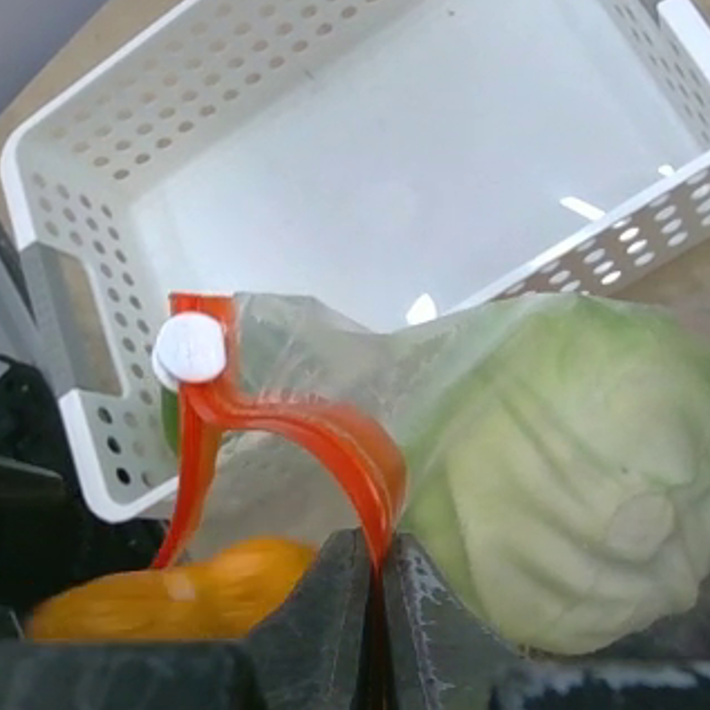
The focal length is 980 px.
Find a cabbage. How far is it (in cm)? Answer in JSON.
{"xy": [574, 511], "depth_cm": 22.0}
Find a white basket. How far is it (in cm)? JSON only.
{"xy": [417, 128], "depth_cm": 47.5}
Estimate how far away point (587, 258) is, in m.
0.358
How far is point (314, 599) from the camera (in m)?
0.107
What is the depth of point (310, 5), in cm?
47.3
